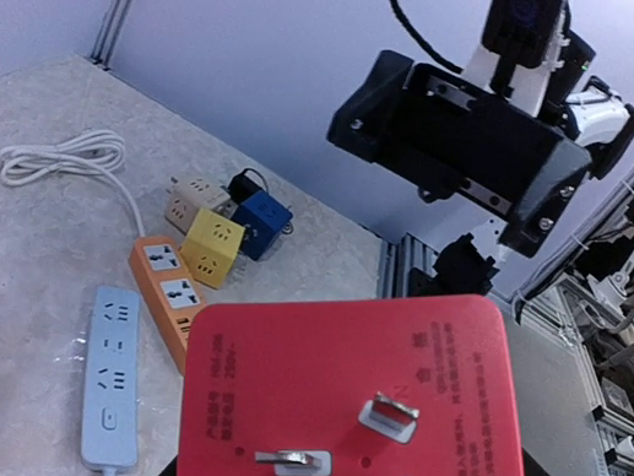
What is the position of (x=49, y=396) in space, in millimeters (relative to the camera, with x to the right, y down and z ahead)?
(-226, 132, 300)

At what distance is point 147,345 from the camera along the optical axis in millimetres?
393

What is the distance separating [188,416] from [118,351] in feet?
1.042

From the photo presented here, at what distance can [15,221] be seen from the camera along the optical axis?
1.299ft

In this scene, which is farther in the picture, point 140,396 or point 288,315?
point 140,396

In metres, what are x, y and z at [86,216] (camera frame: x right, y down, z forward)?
(-0.271, -0.025, 0.461)

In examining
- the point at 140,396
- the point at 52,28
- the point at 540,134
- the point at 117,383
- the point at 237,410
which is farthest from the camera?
the point at 52,28

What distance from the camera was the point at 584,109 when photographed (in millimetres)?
376

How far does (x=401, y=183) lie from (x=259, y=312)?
745mm

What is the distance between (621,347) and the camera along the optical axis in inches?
76.01

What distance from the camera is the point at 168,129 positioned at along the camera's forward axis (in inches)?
27.02

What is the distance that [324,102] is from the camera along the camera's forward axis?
0.747 meters

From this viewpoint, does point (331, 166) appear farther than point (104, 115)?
Yes

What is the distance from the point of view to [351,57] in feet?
2.285

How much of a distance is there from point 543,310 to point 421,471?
1058mm

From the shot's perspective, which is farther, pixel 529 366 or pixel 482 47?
pixel 529 366

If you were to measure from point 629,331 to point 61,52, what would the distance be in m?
2.765

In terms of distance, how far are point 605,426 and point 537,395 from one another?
245 mm

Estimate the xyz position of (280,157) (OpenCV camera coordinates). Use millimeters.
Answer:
(-71, -153, 817)

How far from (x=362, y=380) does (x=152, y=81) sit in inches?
34.47

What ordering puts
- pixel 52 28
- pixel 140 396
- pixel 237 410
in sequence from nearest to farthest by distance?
1. pixel 237 410
2. pixel 140 396
3. pixel 52 28

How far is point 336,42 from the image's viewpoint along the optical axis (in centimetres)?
68.9

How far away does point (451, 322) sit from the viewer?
0.243ft
